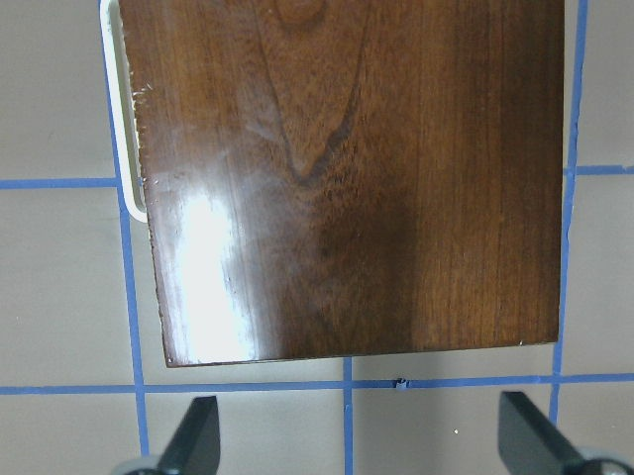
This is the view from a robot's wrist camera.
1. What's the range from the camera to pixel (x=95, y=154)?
0.489 m
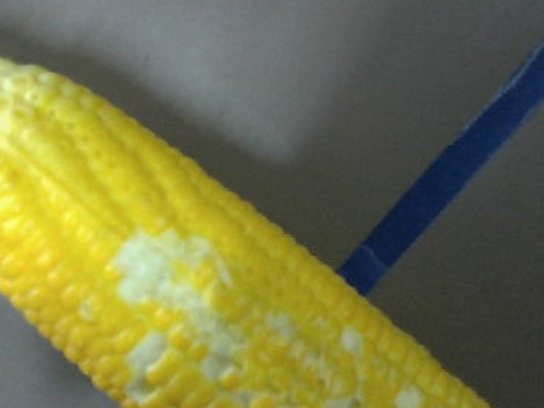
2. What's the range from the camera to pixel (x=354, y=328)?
0.138 m
